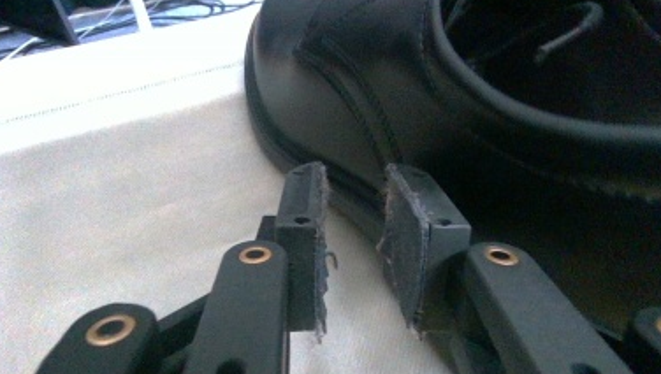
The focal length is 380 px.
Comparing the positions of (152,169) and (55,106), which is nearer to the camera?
(152,169)

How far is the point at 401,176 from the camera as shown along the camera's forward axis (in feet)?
0.320

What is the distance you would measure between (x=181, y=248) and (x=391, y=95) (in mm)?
104

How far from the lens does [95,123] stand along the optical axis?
8.31 inches

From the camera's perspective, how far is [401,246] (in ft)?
0.303

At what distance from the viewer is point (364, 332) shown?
135 mm

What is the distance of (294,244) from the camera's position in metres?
0.078

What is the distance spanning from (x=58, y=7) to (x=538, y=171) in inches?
62.57

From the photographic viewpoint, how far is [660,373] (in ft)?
0.179

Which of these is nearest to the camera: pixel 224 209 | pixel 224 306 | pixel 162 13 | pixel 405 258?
pixel 224 306

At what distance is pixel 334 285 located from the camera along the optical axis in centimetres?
14.6

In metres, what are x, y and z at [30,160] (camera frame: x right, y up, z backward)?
(-0.155, 0.014, -0.191)

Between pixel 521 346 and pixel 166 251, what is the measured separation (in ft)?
0.457

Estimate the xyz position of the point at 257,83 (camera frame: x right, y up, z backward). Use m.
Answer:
(-0.039, 0.055, -0.203)

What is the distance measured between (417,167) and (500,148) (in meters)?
0.023

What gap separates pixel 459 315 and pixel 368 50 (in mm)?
94

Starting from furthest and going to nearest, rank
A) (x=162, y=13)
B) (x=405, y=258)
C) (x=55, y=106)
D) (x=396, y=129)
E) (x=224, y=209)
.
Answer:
(x=162, y=13) > (x=55, y=106) > (x=224, y=209) > (x=396, y=129) > (x=405, y=258)

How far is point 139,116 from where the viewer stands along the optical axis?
0.710ft

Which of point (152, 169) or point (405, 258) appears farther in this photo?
point (152, 169)

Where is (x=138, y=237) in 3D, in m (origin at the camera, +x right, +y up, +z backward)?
(-0.082, -0.022, -0.160)

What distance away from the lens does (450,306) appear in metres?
0.081

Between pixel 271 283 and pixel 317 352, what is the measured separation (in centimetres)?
7.7

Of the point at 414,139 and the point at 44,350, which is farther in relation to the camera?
the point at 44,350
